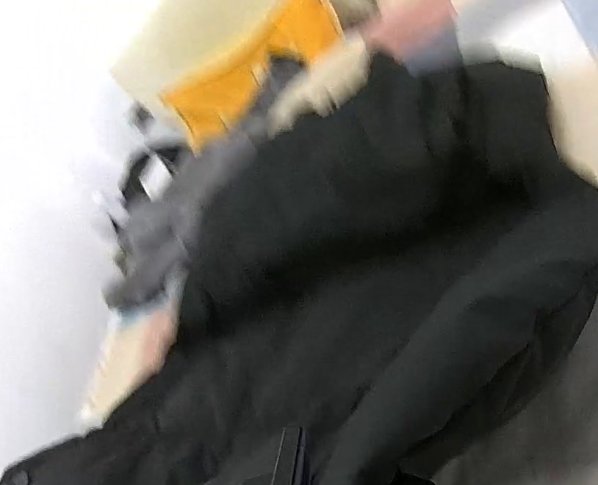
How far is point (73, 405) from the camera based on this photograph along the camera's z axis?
1.440 metres

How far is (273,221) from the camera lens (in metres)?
0.435

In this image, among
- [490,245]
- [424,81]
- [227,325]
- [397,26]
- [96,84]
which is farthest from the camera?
[96,84]

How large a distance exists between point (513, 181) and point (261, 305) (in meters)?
0.274

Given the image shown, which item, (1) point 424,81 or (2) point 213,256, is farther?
(2) point 213,256

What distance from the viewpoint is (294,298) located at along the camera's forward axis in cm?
43.7

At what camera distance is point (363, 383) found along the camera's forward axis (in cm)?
30.6

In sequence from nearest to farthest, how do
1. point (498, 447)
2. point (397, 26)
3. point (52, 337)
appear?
point (498, 447)
point (397, 26)
point (52, 337)

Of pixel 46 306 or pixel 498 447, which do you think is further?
pixel 46 306

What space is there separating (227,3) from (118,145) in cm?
92.5

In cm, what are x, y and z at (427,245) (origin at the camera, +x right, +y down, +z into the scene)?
(10.4, 0.1, 35.6)

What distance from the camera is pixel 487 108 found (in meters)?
0.340

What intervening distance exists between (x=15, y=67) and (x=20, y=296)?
3.330ft

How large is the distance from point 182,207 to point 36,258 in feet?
3.226

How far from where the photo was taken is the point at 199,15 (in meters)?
1.267

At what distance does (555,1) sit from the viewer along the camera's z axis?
1.583 ft

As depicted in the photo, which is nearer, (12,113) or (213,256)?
(213,256)

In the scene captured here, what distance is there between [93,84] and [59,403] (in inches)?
49.09

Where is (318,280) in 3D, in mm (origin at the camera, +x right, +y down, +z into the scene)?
(18, 36, 421)

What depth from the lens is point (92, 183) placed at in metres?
1.831

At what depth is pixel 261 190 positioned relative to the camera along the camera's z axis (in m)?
0.456

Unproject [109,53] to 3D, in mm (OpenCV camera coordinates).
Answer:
(-717, -748, 1516)

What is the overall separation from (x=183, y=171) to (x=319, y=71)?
45.8cm
